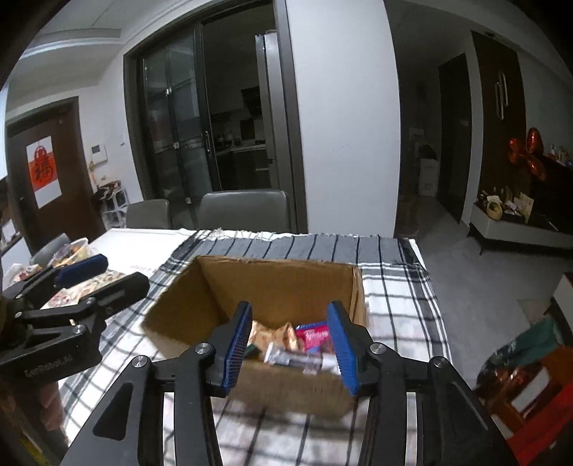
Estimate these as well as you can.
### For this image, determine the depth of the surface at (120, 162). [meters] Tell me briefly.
Somewhere near 1.60 meters.

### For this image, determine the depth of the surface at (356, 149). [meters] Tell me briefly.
Somewhere near 1.16 meters.

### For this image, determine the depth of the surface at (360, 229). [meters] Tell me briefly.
Somewhere near 1.42 meters.

